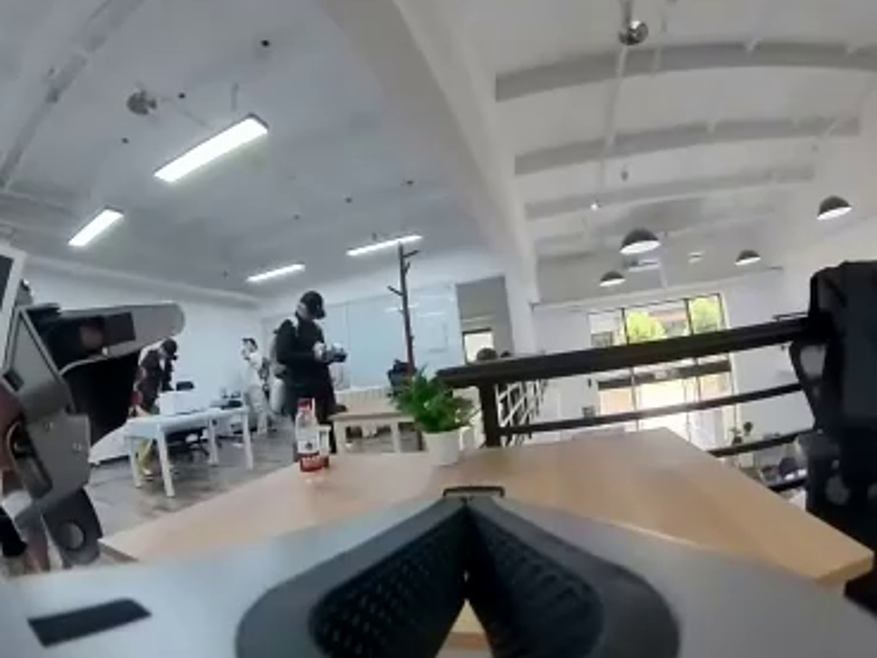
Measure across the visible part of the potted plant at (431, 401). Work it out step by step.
Actual span: about 21.9 cm
Opposite edges: (413, 375), (458, 439)
Span in pixels = sqrt((458 - 413)^2 + (439 - 375)^2) = 78 px
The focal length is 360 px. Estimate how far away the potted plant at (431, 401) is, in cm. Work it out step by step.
Depth = focal length * actual span / span in pixels = 360 * 21.9 / 78 = 101.1 cm
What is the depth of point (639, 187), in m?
5.711
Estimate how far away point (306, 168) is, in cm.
444.8
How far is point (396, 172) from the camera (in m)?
4.963
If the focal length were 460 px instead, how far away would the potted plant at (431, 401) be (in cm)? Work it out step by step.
Depth = focal length * actual span / span in pixels = 460 * 21.9 / 78 = 129.2 cm
